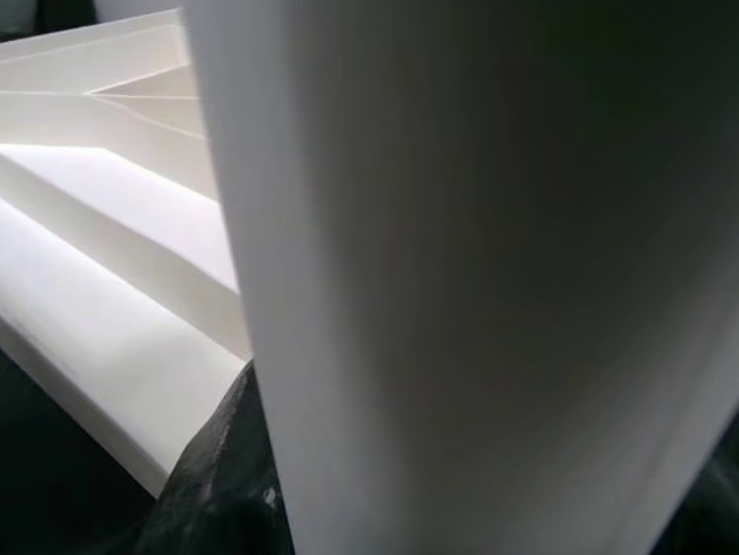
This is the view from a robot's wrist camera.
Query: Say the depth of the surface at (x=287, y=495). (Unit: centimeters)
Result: 6.3 cm
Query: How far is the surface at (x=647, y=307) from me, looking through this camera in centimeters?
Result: 4.9 cm
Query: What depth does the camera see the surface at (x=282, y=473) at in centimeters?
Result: 6.3 cm
